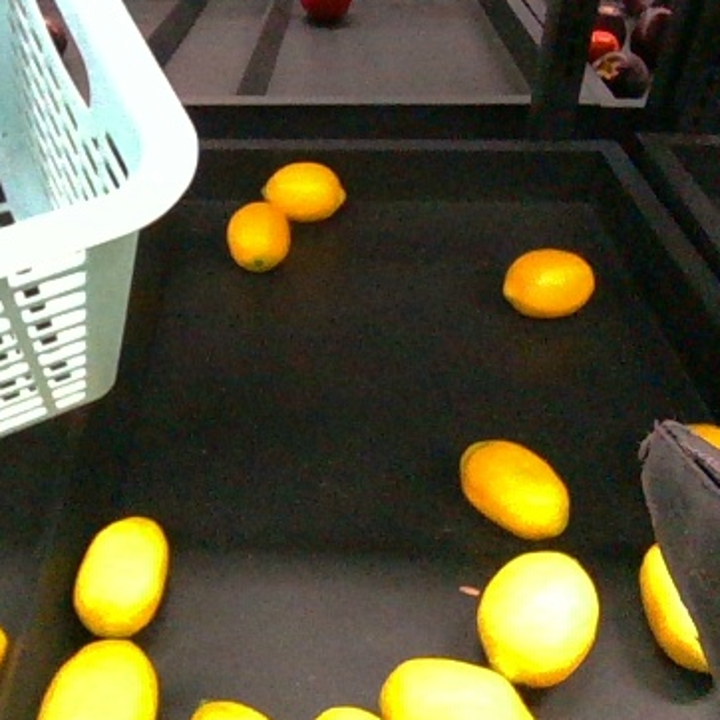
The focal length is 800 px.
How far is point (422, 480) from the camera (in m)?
0.627
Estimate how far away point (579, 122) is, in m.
0.919
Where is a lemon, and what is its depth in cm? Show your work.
Location: (541, 619)
Endpoints: (538, 551), (538, 687)
Size in pixels = 687 − 551 = 136 px
Actual size ≈ 7.9 cm
Distance from the camera = focal length × actual size ÷ size in pixels = 800 × 7.9 ÷ 136 = 46.5 cm
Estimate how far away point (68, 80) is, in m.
0.334
